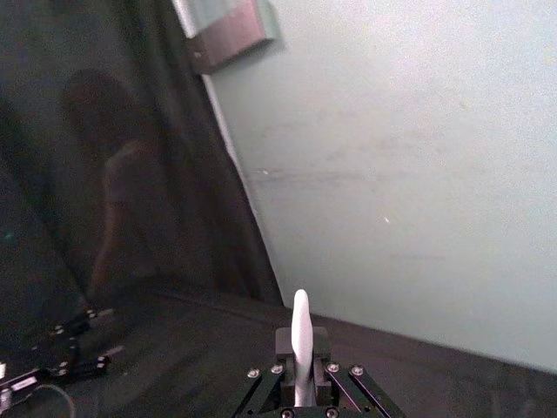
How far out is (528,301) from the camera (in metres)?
0.640

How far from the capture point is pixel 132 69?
87.8 cm

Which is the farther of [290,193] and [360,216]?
[290,193]

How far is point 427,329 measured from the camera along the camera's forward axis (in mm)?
807

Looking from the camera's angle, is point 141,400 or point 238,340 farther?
point 238,340

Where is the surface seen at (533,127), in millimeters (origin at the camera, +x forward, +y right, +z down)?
(531, 401, -129)

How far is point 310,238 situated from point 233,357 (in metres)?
0.470

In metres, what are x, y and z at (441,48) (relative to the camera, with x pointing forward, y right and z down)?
(0.567, 0.273, -0.270)

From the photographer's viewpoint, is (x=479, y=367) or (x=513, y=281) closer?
(x=479, y=367)

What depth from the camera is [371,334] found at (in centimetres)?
47.1

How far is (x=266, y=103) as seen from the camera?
851 mm

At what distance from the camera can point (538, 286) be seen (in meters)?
0.618

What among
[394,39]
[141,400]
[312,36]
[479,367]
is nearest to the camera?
[479,367]

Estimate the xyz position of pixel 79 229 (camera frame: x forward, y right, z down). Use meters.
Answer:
(0.869, -0.506, 0.050)

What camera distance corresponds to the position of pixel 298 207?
3.028 ft

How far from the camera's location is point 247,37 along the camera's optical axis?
0.762 metres

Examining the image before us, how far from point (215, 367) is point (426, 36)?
0.635 meters

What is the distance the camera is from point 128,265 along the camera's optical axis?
952 millimetres

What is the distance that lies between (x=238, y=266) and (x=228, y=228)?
4.79 inches

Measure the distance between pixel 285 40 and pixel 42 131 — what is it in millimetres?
599

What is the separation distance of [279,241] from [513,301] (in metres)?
0.586

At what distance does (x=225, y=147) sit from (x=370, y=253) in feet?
1.606

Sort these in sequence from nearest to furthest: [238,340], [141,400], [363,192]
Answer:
[141,400] < [238,340] < [363,192]
